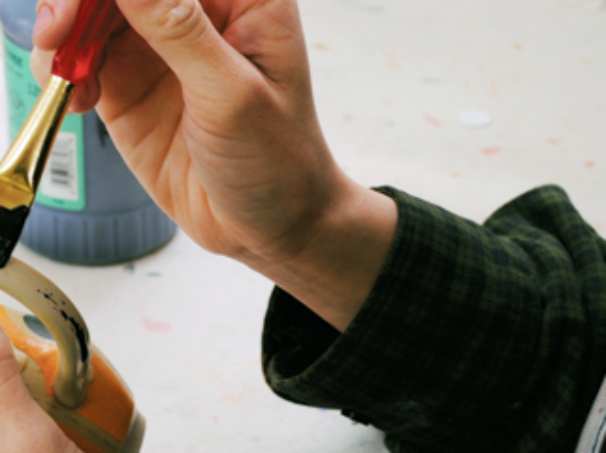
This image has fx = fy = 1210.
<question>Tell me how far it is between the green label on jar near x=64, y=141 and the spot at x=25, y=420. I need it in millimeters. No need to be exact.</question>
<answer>193 mm</answer>
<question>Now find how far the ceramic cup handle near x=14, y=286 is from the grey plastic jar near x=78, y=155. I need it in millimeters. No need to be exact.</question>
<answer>179 mm</answer>
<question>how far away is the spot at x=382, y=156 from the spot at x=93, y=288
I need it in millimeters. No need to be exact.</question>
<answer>216 mm</answer>
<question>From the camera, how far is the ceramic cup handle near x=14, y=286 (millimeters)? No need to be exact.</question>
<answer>394 mm</answer>
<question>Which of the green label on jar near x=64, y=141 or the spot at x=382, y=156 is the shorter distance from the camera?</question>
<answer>The green label on jar near x=64, y=141</answer>
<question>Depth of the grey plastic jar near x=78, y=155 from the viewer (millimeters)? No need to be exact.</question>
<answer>563 mm</answer>
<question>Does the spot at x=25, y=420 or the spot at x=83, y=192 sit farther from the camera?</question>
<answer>The spot at x=83, y=192</answer>
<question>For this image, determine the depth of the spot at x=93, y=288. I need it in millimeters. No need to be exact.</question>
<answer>603 mm</answer>
